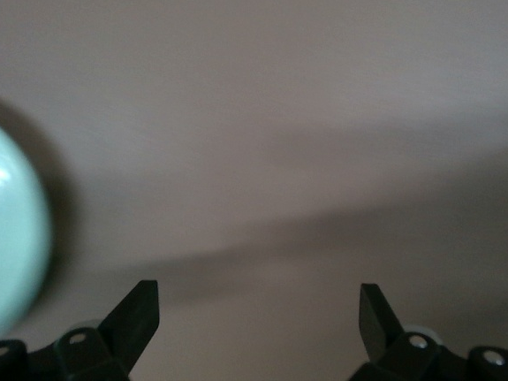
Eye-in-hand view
Input: distance from camera to the smooth round mint plate seen at (22, 210)?
Output: 239 mm
Input: Up or down in the image to point at the smooth round mint plate seen at (22, 210)?
Output: Up
Input: Could you work out how far sideways the hand has to go to line up with the smooth round mint plate seen at (22, 210)?
Output: 172 mm to the left
